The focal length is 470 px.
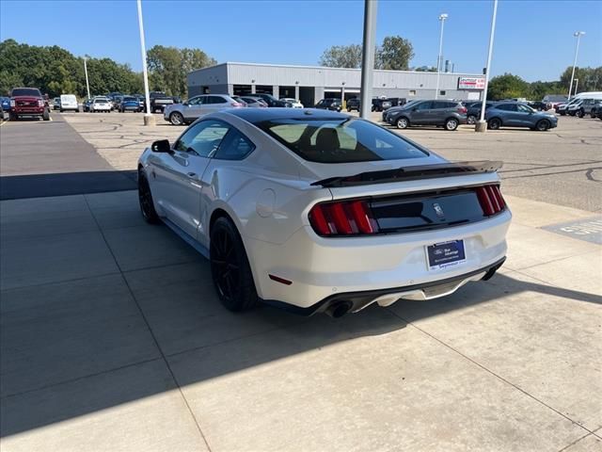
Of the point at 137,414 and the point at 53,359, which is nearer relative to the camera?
the point at 137,414

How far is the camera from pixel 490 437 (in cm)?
245

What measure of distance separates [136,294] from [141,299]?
0.45 ft

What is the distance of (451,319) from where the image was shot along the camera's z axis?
3.74 meters

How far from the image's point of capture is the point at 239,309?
12.0ft

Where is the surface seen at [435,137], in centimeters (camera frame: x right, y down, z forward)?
(638, -420, 2231)

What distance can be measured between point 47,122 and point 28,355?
1207 inches

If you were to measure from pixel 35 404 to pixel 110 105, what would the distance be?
5300 cm

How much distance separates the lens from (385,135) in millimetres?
4344

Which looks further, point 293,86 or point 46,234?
point 293,86

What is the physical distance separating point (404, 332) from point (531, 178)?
8.48 metres

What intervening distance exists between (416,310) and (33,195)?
7152 millimetres

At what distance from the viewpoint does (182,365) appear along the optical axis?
3068 mm

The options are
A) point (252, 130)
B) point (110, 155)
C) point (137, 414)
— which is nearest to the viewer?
point (137, 414)

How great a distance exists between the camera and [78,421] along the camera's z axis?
2.55 m

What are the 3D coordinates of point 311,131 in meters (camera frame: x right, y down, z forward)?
(0.09, -0.81, 4.02)

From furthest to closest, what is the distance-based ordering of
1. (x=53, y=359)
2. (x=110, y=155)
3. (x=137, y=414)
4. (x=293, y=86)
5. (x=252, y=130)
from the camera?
(x=293, y=86) → (x=110, y=155) → (x=252, y=130) → (x=53, y=359) → (x=137, y=414)

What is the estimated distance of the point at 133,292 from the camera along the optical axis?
13.7ft

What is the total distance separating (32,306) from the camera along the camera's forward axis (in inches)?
153

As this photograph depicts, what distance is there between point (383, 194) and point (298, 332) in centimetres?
125

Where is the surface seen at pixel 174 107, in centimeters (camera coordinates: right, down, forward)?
(-733, -684, 2734)

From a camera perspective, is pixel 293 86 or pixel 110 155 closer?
pixel 110 155

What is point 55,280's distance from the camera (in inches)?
175
